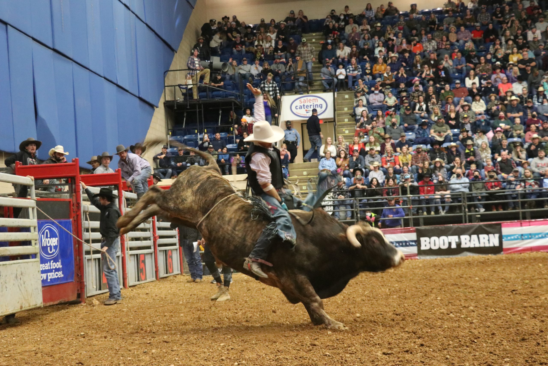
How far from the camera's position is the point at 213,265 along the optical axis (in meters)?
9.45

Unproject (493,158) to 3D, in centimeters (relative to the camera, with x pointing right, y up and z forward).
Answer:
(684, 77, 1712)

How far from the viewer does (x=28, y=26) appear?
499 inches

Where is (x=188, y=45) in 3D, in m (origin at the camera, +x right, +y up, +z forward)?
(-4.07, 6.52, 26.12)

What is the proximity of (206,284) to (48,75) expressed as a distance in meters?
6.64

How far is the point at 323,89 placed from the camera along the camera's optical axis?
74.4ft

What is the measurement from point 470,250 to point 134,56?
501 inches

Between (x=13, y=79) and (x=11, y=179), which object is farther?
(x=13, y=79)

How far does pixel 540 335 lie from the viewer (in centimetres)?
474

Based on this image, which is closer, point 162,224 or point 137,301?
point 137,301

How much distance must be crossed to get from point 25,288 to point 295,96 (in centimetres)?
1591

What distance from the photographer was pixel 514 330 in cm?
498

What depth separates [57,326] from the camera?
6.49 meters

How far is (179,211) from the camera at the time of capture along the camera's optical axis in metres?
6.52

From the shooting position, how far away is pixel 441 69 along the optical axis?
2122 centimetres

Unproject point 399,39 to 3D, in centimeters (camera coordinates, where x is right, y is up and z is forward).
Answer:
(531, 602, 2319)

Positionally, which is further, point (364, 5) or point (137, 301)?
point (364, 5)

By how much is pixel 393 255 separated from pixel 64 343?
3.42 meters

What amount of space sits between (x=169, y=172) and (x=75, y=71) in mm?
4392

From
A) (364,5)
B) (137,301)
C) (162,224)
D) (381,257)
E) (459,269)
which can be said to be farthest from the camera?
(364,5)

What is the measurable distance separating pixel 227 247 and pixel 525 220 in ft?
37.0

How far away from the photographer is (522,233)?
14602mm

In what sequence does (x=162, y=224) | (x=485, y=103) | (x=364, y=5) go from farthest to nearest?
(x=364, y=5) > (x=485, y=103) > (x=162, y=224)
